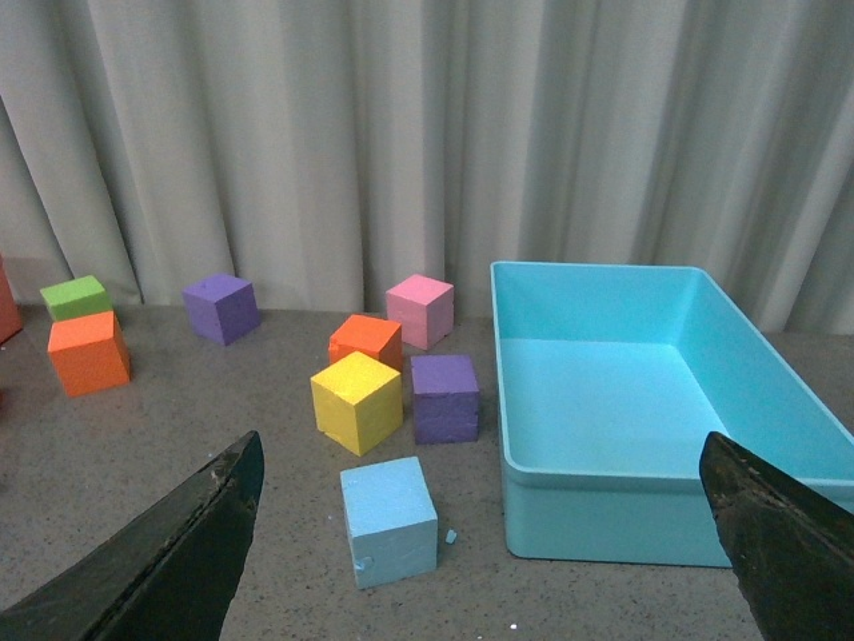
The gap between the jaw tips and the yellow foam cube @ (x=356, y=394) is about 14 in.
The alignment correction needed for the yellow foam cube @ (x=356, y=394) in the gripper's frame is 3 in to the left and 8 in down.
